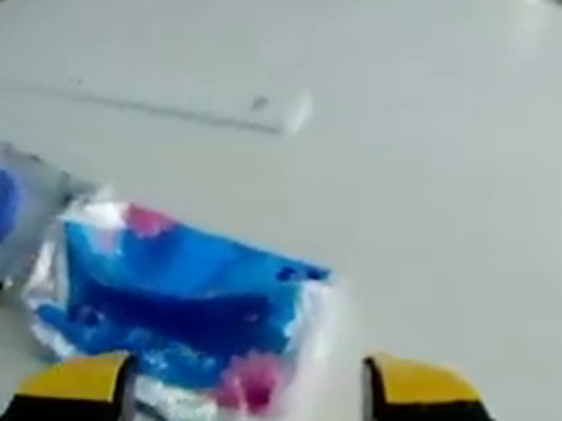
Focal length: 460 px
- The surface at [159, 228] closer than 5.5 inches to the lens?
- no
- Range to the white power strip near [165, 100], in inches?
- About 15.5 inches from the camera.
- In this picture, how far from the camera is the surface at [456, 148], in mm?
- 336 millimetres from the camera.
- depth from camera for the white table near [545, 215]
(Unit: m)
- It's roughly 0.277 metres from the lens.
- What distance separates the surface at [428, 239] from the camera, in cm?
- Around 26.6 centimetres.
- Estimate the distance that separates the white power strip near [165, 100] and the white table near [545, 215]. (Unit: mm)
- Approximately 324 millimetres.
